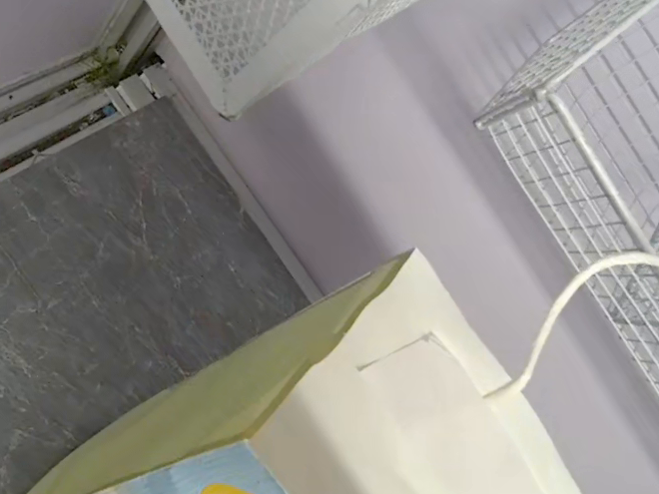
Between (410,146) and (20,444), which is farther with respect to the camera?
(410,146)

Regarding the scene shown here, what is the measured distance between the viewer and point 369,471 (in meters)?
0.315

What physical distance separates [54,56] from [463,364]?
1.409ft

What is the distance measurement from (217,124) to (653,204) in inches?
13.56

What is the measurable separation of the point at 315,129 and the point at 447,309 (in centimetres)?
31.9

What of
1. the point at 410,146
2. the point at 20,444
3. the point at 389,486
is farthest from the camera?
the point at 410,146

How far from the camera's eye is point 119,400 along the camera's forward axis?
1.430 ft

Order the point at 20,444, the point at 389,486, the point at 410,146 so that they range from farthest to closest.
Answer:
the point at 410,146
the point at 20,444
the point at 389,486

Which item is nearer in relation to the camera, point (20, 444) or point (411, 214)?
point (20, 444)

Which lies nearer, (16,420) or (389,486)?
(389,486)

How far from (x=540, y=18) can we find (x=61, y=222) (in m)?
0.335

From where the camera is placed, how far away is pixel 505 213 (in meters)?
0.514

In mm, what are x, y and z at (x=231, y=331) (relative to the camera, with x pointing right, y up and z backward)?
(-80, -64, -522)

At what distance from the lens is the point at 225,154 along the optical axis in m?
0.610

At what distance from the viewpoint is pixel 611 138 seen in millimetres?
457

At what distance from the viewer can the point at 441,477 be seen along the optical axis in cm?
29.9

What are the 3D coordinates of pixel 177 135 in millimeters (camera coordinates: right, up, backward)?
(-130, 85, -564)

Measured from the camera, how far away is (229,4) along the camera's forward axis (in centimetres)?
18.4

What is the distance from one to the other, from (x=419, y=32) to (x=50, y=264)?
292 millimetres

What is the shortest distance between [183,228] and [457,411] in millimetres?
311

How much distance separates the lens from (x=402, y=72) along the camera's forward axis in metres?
0.506

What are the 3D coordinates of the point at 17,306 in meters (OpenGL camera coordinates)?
(-0.204, -0.037, -0.415)

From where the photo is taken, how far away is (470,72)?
48.3cm
